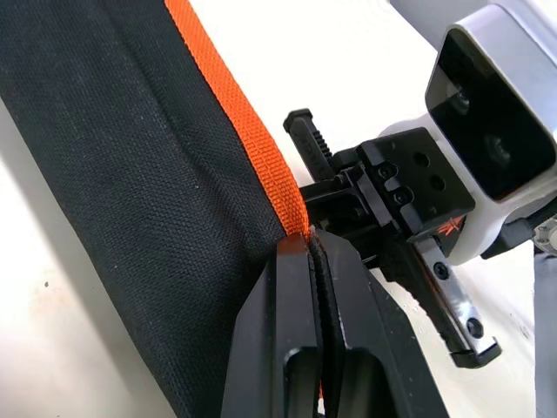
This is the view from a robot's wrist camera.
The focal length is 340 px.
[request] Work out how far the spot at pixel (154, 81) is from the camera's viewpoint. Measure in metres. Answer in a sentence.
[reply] It's 0.112 metres away.
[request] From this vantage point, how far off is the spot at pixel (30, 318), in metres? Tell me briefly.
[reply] 0.109 metres, roughly.
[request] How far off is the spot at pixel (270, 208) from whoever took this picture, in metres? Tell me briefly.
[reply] Somewhere near 0.102 metres.
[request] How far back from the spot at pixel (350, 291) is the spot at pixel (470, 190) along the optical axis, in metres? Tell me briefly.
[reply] About 0.056 metres further away.
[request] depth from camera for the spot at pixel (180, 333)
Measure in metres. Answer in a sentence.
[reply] The depth is 0.088 metres.
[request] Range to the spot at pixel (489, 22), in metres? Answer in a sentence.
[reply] It's about 0.088 metres away.
